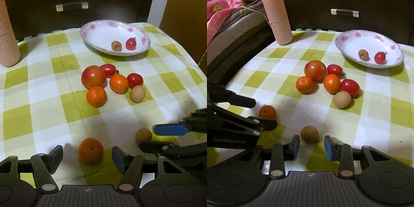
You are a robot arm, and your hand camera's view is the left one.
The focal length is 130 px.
Would the small tangerine at <91, 153> make it through a 0.019 meters-wide passage? (Y/N)
Answer:
N
Between the big tomato at <93, 79> and the white flowered plate at <88, 33>, which is at greater depth?
Answer:
the white flowered plate
For this photo, is the cherry tomato at <131, 44> or the small tangerine at <91, 153> closer to the camera?
Answer:
the small tangerine
Determine the physical width of the orange tomato at <119, 83>. I need it in meters.
Answer:
about 0.036 meters
Find the depth of the orange tomato at <119, 83>. I need it in meters.
Answer:
about 0.213 meters
